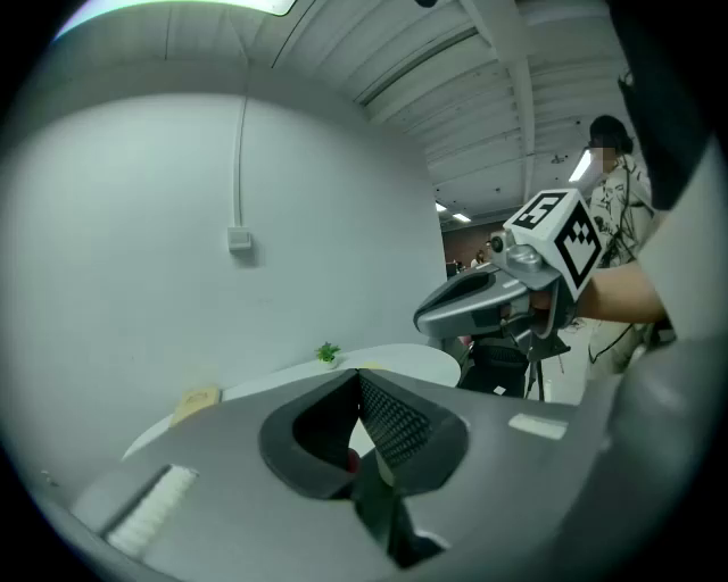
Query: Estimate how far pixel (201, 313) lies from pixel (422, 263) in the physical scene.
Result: 1633 millimeters
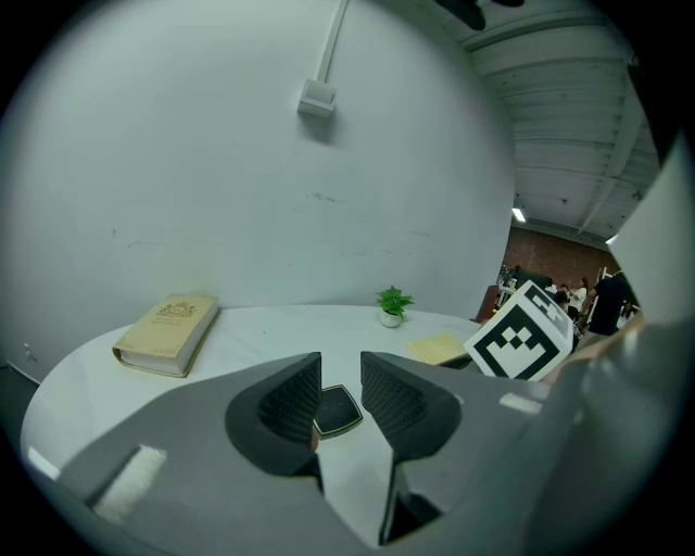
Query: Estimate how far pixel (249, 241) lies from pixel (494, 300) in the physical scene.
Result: 2391 millimeters
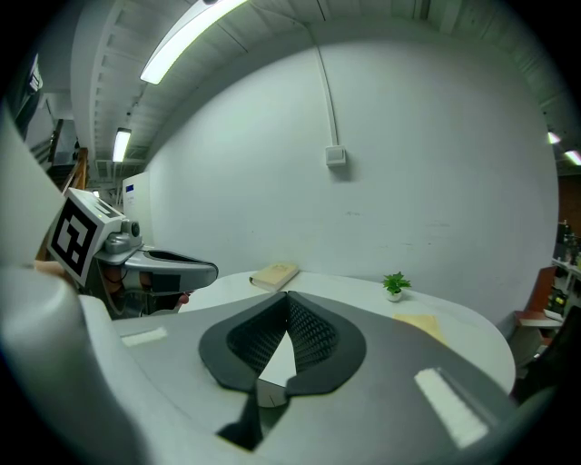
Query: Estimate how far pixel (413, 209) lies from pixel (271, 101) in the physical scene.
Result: 963 millimeters
